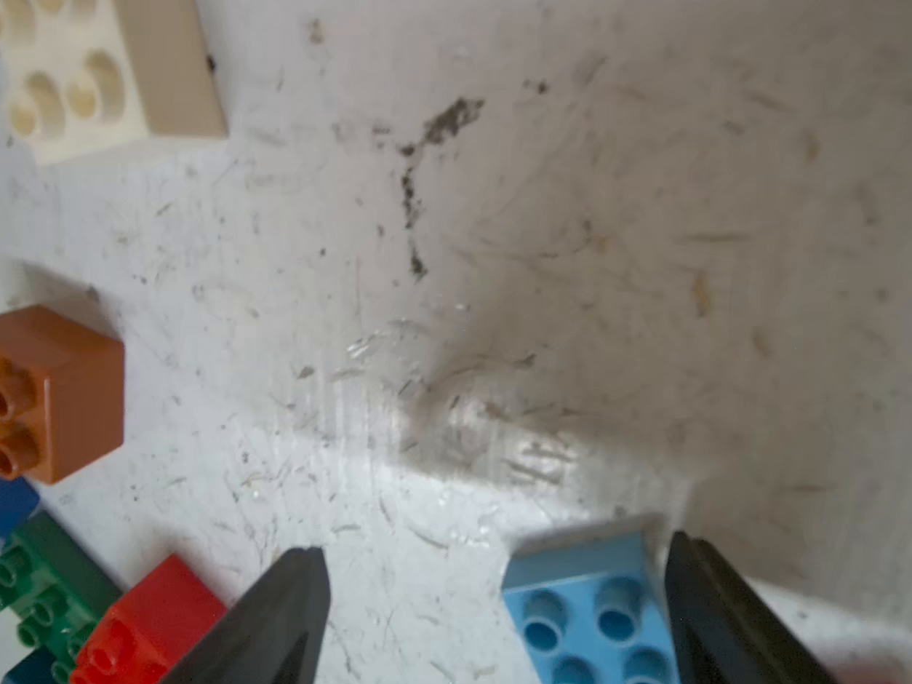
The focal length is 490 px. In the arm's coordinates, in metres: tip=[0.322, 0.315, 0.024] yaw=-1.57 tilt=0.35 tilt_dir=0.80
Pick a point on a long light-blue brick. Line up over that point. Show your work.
Long light-blue brick: pixel (603, 636)
Spot straight below the gripper: (512, 508)
Offset right in the image ≈ 0.022 m
Offset up in the image ≈ -0.012 m
Image right, in the arm's axes = (cos(yaw), sin(yaw)) = (cos(-1.57), sin(-1.57)) = (0.001, -1.000)
Image up, in the arm's axes = (-sin(yaw), cos(yaw)) = (1.000, 0.001)
Move = offset right * image right + offset up * image up = 0.022 * (0.001, -1.000) + (-0.012) * (1.000, 0.001) = (-0.012, -0.022) m
New position = tip + move = (0.322, 0.315) + (-0.012, -0.022) = (0.310, 0.293) m
Length of the move = sqrt((-0.012)^2 + (-0.022)^2) = 0.025 m
Lined up to begin with (within 0.02 m)? 0.025 >= 0.02, so no
